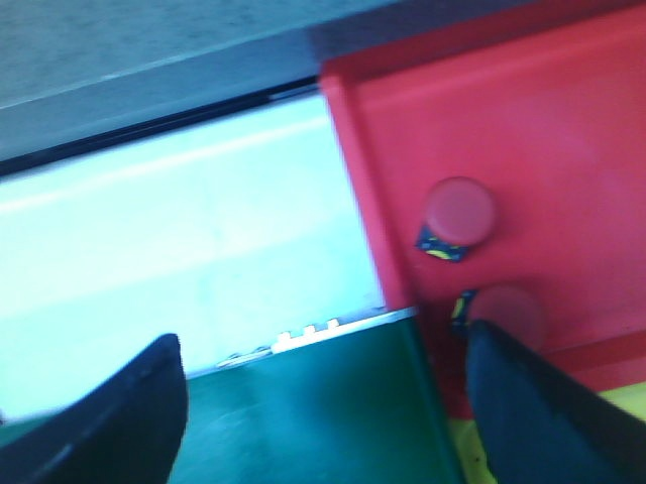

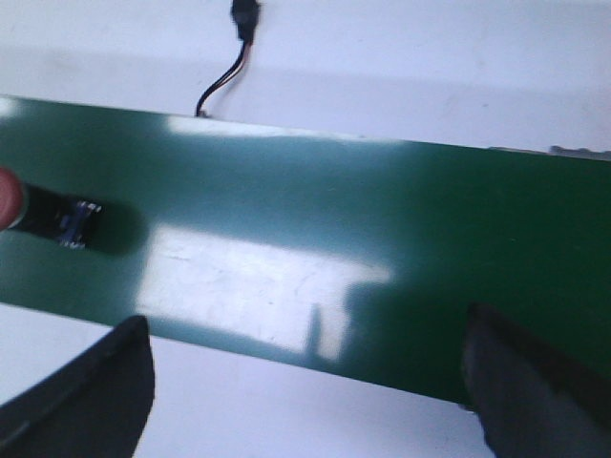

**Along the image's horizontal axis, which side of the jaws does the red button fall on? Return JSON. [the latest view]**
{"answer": "left"}

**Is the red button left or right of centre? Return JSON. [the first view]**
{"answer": "right"}

